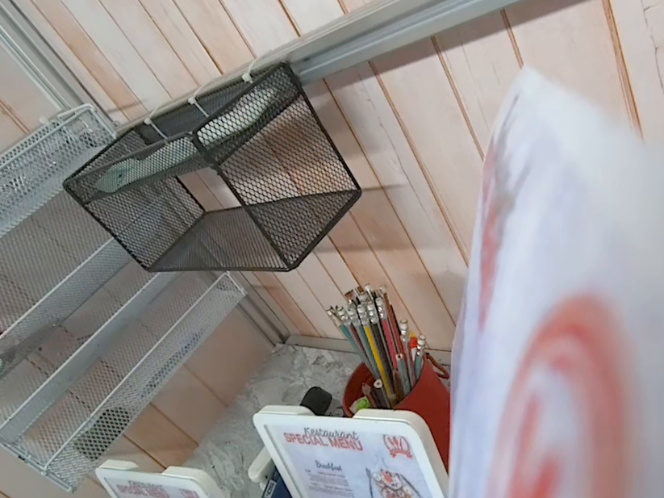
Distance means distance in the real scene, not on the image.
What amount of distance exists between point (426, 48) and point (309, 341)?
0.591 metres

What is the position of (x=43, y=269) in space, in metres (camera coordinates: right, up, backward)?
(-0.368, -0.033, -0.824)

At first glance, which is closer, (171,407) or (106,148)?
(106,148)

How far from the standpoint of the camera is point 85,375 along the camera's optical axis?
2.535 ft

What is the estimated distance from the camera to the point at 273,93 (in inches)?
19.26

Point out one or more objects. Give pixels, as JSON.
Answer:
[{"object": "sheet", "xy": [546, 420]}]

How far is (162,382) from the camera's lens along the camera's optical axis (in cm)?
80.7

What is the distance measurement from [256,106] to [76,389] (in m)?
0.479

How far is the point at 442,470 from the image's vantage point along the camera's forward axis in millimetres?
335

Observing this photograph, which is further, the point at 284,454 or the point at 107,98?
the point at 107,98

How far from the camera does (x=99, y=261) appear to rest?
0.776 m

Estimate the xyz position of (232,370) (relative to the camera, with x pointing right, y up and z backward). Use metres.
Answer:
(-0.158, -0.195, -0.958)

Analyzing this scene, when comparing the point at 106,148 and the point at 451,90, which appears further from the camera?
the point at 106,148

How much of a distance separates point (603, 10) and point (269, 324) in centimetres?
74.9

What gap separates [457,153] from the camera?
19.74 inches

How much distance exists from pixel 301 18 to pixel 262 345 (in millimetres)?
586

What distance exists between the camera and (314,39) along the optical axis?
46.3 centimetres

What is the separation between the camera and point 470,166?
499 millimetres
